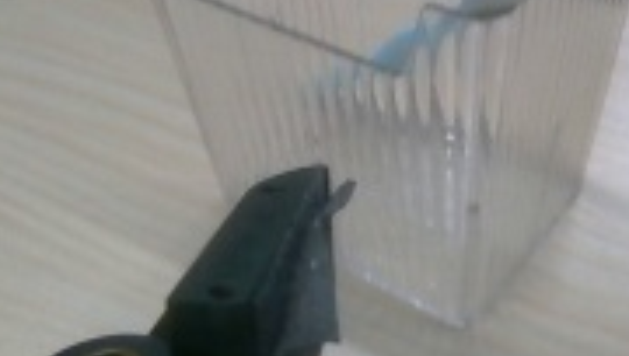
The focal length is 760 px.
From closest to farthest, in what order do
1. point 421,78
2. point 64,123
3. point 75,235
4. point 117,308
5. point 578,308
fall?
point 421,78 → point 578,308 → point 117,308 → point 75,235 → point 64,123

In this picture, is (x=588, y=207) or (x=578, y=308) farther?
(x=588, y=207)

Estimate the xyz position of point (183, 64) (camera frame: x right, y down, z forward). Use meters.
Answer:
(-0.035, -0.032, 0.222)

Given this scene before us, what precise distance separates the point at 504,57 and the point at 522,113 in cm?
2.5

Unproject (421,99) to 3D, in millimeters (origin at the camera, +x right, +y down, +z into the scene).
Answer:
(22, -16, 157)

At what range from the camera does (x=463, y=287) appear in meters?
0.197

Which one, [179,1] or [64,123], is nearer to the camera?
[179,1]

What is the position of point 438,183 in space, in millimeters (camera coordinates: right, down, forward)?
(29, 1, 172)

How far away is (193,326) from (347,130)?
0.375 feet

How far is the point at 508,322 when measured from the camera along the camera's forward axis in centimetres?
20.9

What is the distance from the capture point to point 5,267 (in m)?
0.253

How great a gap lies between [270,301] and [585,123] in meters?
0.163

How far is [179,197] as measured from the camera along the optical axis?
26.6 centimetres

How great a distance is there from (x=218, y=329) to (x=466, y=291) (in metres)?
0.137

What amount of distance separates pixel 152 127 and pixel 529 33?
0.585 ft

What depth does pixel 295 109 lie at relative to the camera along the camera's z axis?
19.2 centimetres

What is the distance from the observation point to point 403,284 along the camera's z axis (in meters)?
0.214

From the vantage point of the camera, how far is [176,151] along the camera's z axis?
283 mm

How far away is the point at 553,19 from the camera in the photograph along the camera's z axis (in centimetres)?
15.6

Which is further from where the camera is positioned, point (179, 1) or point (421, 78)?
point (179, 1)

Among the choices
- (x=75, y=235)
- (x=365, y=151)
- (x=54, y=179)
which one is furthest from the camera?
(x=54, y=179)

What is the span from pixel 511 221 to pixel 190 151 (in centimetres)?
13.0

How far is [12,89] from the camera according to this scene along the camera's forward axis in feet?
1.056
